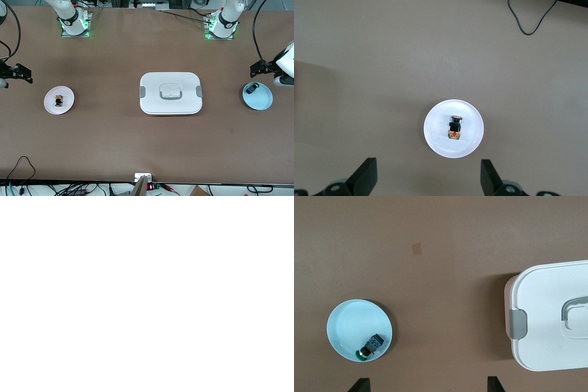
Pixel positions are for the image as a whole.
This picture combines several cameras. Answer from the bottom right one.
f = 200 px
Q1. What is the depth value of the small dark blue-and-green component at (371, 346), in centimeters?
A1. Approximately 55.7cm.

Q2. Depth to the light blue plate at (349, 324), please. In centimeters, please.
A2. 57.7cm.

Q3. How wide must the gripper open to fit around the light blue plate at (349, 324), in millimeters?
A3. Somewhere near 187mm.

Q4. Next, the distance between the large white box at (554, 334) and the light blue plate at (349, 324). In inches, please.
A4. 21.1in or so.

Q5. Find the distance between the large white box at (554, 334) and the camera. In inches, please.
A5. Depth: 17.0in.

